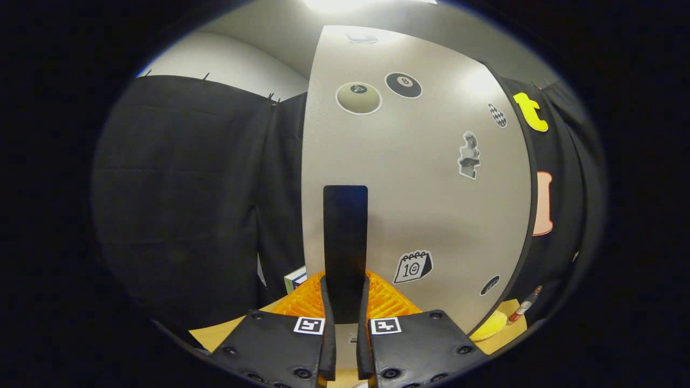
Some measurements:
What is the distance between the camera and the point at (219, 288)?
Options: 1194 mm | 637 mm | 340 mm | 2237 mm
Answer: 637 mm
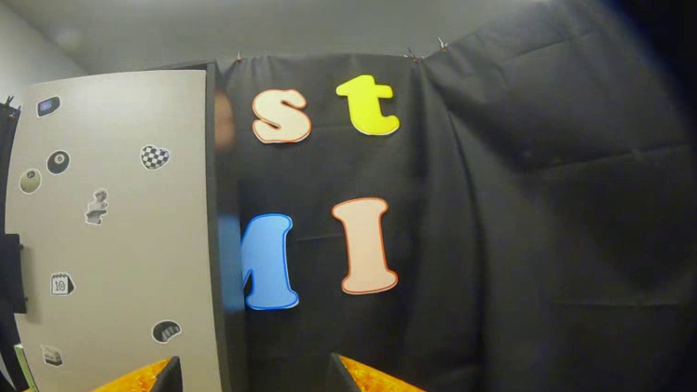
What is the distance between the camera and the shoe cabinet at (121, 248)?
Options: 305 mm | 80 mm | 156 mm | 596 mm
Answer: 305 mm
